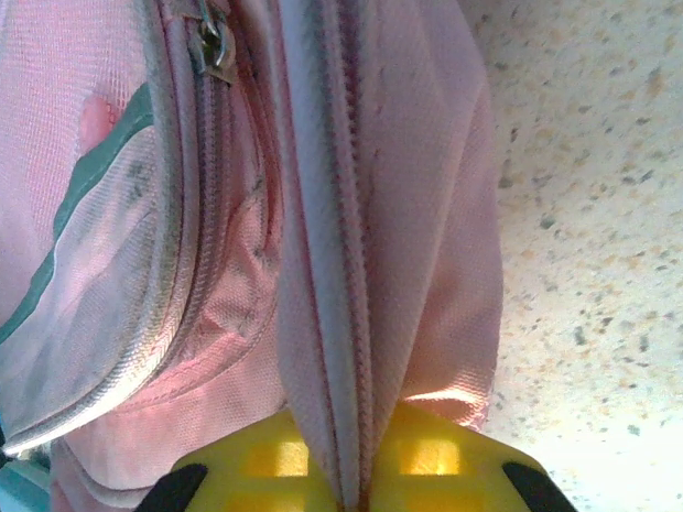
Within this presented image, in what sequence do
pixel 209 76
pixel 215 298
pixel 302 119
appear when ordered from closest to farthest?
pixel 302 119
pixel 209 76
pixel 215 298

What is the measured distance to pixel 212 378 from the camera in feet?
0.498

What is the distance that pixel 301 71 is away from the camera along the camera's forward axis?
66 mm

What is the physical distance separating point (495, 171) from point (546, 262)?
32 mm

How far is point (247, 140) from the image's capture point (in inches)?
4.76

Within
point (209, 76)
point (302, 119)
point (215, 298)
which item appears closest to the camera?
point (302, 119)

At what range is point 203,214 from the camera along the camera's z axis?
119mm

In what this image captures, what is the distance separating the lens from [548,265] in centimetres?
13.0

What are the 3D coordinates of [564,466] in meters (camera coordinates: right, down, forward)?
(0.074, 0.070, 0.141)

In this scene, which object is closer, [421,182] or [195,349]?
[421,182]

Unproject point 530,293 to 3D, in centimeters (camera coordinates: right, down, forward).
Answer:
(6.0, 1.2, 13.5)

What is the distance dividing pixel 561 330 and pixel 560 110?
6.5 cm

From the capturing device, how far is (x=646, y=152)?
0.110 m

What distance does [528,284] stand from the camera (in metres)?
0.135

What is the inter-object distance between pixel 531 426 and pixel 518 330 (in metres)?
0.035

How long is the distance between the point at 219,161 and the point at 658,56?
11.4cm

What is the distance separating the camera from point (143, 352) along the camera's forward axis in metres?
0.135

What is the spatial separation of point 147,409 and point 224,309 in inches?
2.74

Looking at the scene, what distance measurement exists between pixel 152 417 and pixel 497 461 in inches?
5.94

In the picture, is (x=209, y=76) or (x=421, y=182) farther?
(x=209, y=76)

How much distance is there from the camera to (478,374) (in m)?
0.110

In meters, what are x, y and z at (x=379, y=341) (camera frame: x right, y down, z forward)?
(0.006, 0.015, 0.073)

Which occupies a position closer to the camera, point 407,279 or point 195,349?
point 407,279
